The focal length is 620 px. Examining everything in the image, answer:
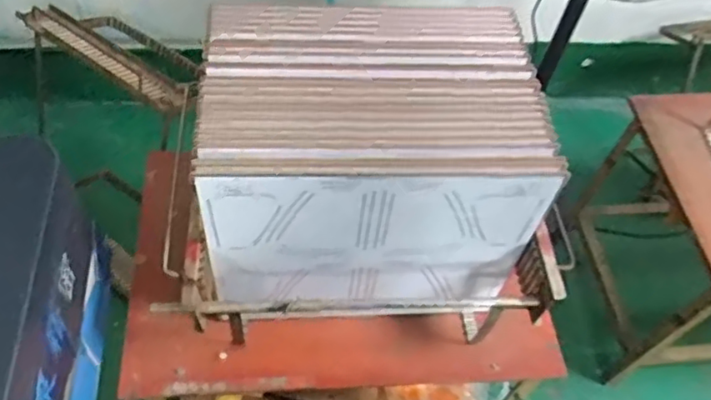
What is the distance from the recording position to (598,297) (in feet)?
5.111

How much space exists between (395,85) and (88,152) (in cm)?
137.4

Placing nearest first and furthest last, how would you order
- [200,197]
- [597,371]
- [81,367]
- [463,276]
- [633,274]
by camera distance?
[200,197]
[81,367]
[463,276]
[597,371]
[633,274]

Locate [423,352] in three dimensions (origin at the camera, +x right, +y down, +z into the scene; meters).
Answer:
(0.103, 0.231, 0.947)

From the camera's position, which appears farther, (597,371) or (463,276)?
(597,371)

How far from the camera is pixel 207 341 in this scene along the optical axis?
0.924 metres

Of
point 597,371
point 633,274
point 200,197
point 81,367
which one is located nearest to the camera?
point 200,197

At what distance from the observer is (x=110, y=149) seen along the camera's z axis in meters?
1.853

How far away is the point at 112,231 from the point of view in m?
1.724

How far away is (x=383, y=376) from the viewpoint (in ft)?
3.080

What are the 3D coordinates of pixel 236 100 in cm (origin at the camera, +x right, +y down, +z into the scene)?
(-14.3, -11.9, 74.2)

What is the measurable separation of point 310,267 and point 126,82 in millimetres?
566

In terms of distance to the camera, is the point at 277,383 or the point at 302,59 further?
the point at 277,383

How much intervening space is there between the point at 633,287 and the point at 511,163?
1.273 metres

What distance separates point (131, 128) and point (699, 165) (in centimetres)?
146.5

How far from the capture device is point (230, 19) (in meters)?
0.816

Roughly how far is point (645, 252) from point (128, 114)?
1.506 m

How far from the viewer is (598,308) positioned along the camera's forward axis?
1.549 meters

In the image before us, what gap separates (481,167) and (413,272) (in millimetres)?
211

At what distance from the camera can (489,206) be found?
767 mm

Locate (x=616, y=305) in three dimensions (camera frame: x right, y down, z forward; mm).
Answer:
(587, 239, 1430)

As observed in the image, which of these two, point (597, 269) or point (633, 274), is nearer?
point (597, 269)

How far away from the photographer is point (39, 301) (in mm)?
653
